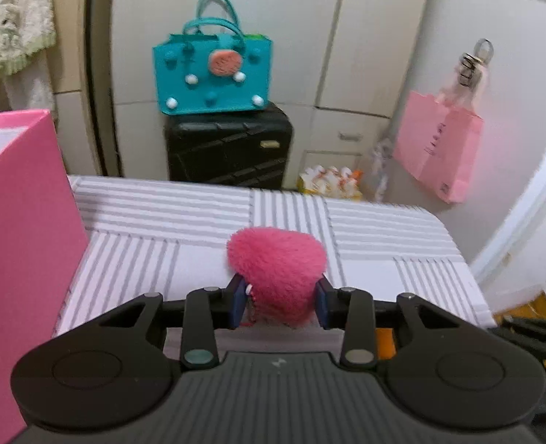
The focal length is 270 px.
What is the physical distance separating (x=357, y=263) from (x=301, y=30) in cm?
79.5

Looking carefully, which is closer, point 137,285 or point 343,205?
point 137,285

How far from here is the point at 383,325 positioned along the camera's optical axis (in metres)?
0.099

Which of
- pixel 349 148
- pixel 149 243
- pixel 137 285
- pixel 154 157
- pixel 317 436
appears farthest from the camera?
pixel 349 148

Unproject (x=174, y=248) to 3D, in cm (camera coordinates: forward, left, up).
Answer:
(19.5, 7.3, -2.0)

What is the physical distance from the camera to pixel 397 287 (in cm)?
20.0

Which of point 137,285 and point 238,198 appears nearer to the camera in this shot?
point 137,285

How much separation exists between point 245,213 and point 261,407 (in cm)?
19.8

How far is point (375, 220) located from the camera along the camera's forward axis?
0.259m

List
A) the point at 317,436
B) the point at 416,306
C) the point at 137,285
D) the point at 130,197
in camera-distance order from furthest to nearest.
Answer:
the point at 130,197
the point at 137,285
the point at 416,306
the point at 317,436

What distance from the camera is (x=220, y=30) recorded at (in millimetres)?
650

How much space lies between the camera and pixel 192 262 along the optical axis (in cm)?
18.9

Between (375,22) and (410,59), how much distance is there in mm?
235

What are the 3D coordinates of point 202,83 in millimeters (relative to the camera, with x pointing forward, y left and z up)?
(607, 179, 346)

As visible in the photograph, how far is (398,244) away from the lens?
23.9cm

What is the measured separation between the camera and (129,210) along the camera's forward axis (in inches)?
8.37

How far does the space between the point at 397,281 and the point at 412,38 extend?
3.267 feet

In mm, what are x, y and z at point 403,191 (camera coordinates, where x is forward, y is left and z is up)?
(927, -483, 110)

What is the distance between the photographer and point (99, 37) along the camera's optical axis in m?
0.692

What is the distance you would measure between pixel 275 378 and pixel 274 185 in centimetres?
79.0

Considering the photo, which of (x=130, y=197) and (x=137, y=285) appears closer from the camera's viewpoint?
(x=137, y=285)

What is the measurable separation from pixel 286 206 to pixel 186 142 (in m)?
0.505

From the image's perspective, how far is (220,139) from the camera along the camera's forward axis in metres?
0.675
